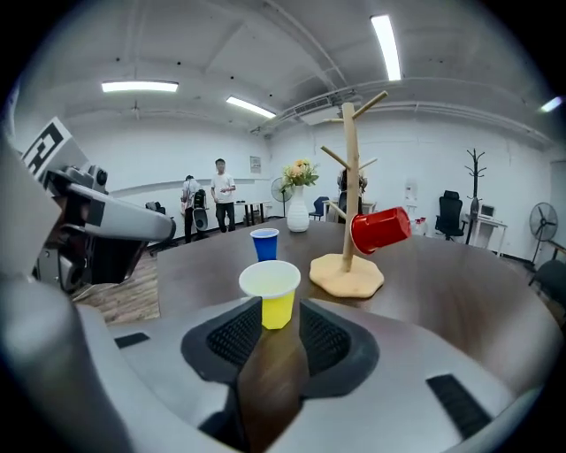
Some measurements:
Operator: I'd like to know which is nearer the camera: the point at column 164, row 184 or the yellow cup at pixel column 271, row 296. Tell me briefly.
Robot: the yellow cup at pixel column 271, row 296
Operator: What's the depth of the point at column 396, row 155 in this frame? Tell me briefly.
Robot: Approximately 2.04 m.
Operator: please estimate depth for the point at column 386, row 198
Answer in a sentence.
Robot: The point at column 386, row 198 sits about 2.41 m away.
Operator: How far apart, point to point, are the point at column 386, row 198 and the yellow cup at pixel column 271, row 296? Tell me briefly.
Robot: Close to 3.30 m.
